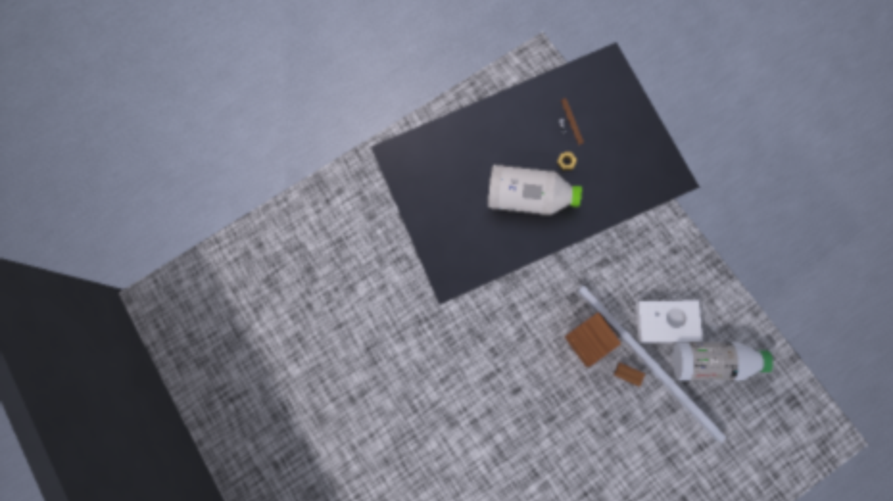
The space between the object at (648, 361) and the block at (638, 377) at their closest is 0.01 m.
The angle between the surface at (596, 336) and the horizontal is 0°.
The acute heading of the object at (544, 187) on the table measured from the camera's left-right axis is 8°.
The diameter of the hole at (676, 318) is 0.03 m.
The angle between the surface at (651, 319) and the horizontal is 0°.
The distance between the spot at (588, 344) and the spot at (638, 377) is 0.09 m.
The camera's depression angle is 76°.
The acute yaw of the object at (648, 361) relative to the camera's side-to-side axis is 50°.
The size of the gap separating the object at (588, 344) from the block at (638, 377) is 0.02 m.
